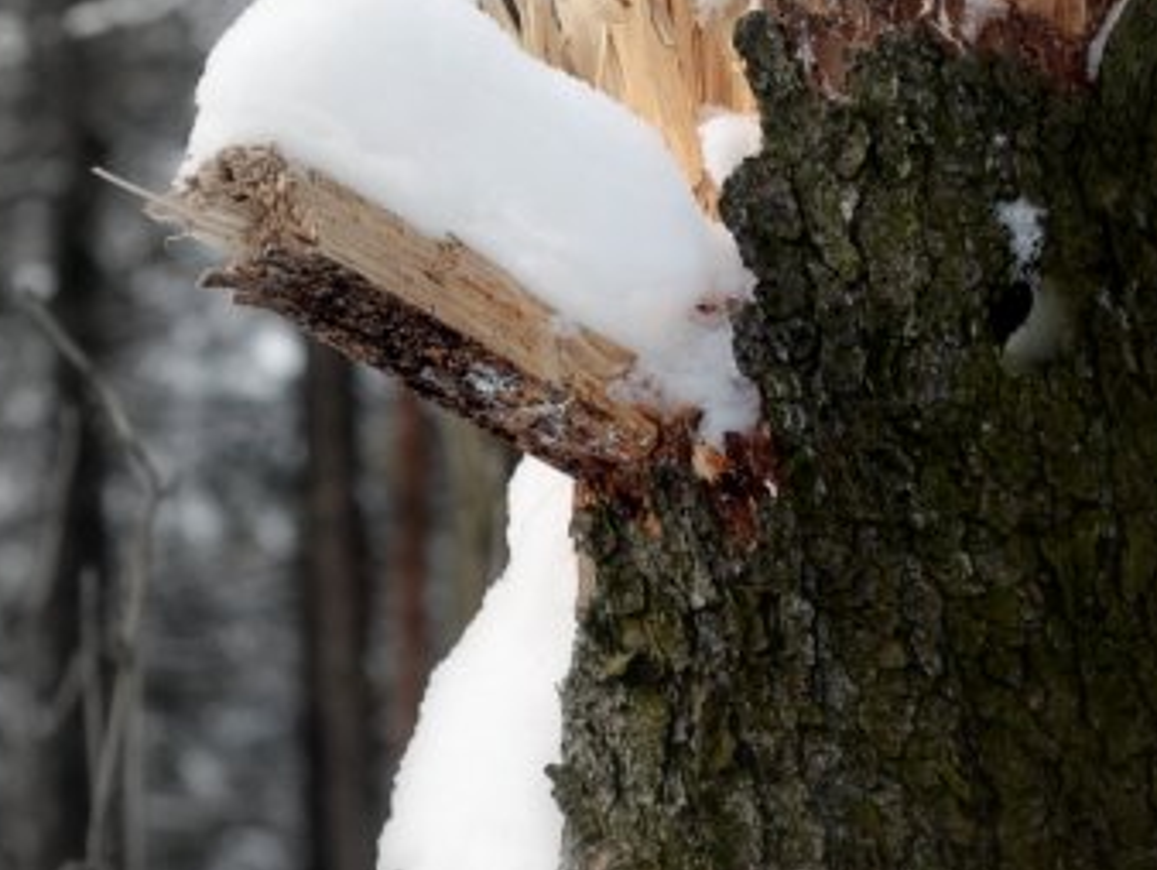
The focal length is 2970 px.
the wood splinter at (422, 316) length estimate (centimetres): 22.0
